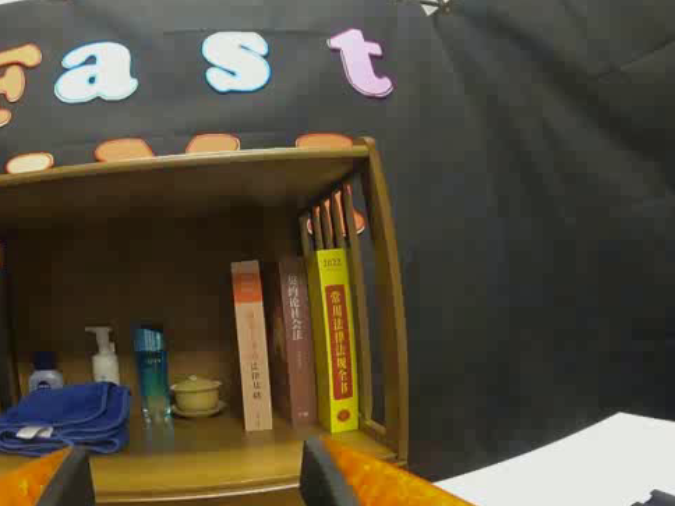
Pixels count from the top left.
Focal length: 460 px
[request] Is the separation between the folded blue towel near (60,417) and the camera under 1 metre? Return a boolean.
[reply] true
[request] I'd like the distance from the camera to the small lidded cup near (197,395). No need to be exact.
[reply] about 0.7 metres
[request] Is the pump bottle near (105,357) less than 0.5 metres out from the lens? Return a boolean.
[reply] false
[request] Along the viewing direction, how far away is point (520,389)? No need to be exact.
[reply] about 1.3 metres
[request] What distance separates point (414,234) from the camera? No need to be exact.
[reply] about 1.3 metres
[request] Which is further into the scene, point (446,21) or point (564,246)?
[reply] point (446,21)
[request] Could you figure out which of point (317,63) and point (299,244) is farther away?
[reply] point (317,63)
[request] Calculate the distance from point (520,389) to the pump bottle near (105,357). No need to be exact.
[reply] about 1.2 metres
